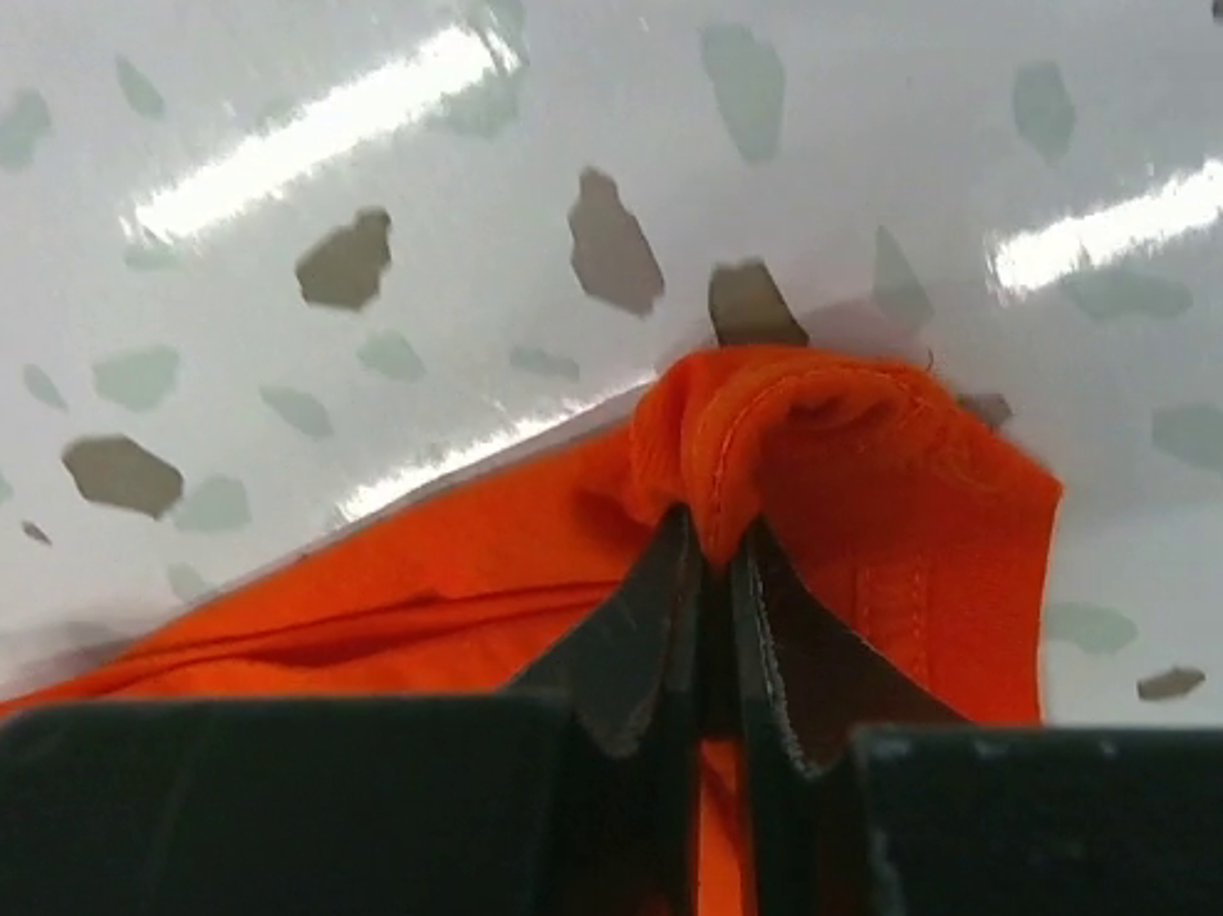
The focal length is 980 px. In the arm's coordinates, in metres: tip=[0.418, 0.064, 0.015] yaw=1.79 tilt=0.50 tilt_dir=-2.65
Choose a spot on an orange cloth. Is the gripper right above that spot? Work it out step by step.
Orange cloth: pixel (909, 516)
Going straight down, the gripper lands at: (722, 522)
Gap right in the picture ≈ 0.029 m
Gap up in the picture ≈ 0.005 m
Picture right, in the arm's axes = (cos(yaw), sin(yaw)) = (cos(1.79), sin(1.79)) = (-0.217, 0.976)
Picture up, in the arm's axes = (-sin(yaw), cos(yaw)) = (-0.976, -0.217)
Move = gap right × picture right + gap up × picture up = 0.029 × (-0.217, 0.976) + 0.005 × (-0.976, -0.217) = (-0.011, 0.027) m
Target = tip + move = (0.418, 0.064) + (-0.011, 0.027) = (0.407, 0.091) m
Distance to move = √((-0.011)² + 0.027²) = 0.029 m
Lined up (within 0.02 m)? 0.029 ≥ 0.02, so no
